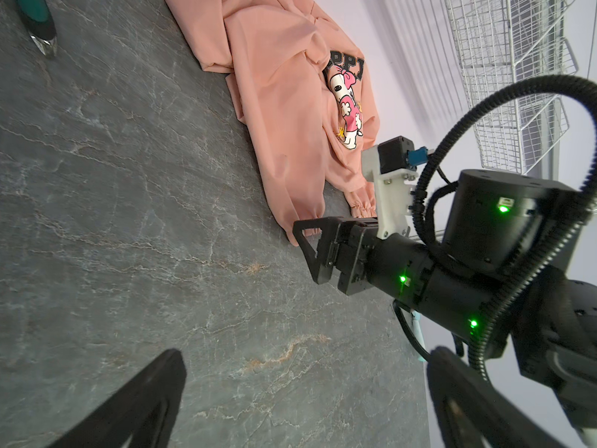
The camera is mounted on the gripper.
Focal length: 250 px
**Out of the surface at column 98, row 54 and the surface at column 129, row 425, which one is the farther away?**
surface at column 98, row 54

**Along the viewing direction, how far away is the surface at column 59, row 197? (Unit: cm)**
18.5

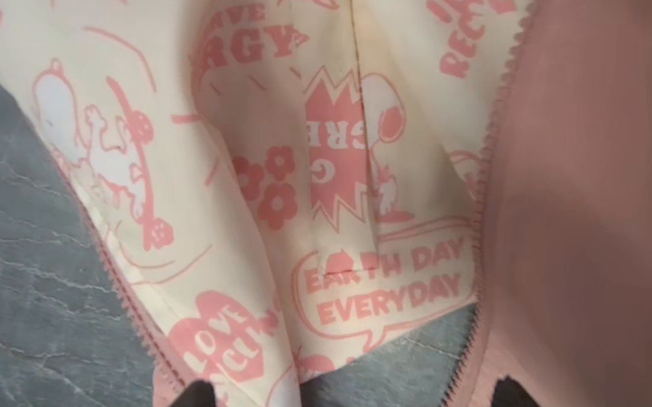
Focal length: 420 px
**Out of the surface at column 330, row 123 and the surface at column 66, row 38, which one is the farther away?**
surface at column 330, row 123

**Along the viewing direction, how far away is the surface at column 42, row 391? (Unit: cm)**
20.3

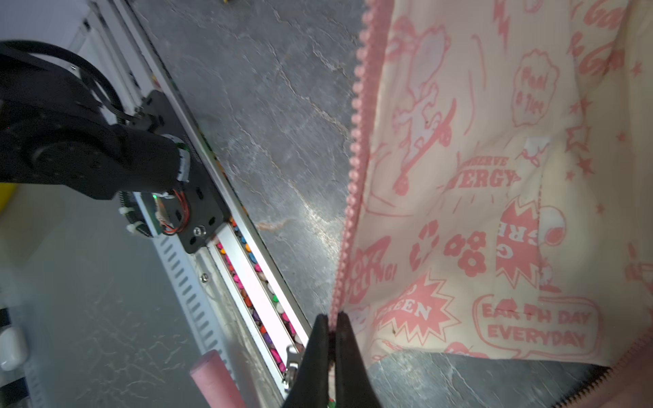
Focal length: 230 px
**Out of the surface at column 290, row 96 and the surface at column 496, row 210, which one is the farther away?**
surface at column 290, row 96

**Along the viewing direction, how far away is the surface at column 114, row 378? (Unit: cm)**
30.6

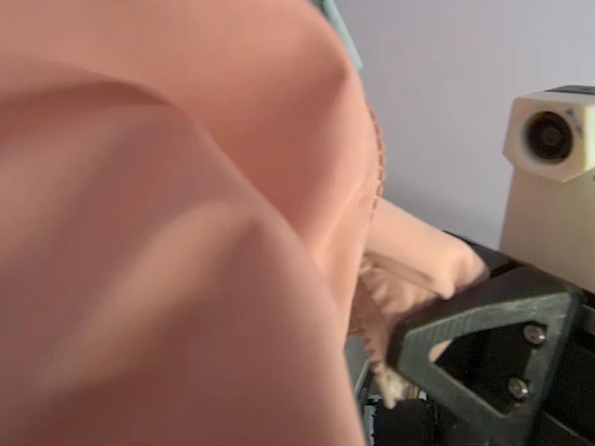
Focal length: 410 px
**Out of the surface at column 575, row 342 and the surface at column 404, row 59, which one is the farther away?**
surface at column 404, row 59

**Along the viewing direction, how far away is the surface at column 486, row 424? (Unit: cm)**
16.6

